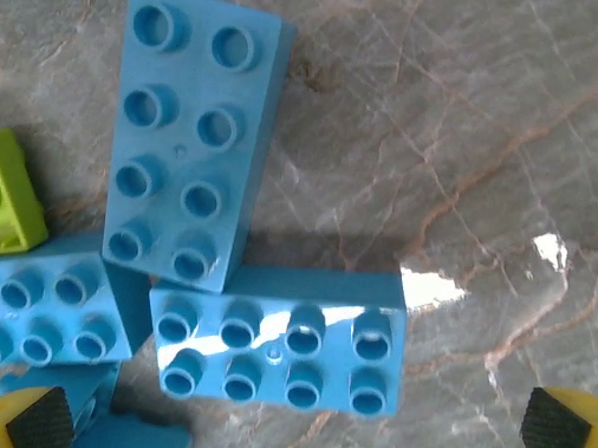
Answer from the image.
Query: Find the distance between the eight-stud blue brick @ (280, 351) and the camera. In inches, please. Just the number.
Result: 4.5
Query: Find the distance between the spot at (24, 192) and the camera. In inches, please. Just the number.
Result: 4.8
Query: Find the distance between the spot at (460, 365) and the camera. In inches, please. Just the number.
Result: 5.2
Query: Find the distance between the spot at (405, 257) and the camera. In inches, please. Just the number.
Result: 4.8
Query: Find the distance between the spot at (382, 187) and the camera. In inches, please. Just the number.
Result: 4.6
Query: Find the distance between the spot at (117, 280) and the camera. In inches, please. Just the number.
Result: 4.7
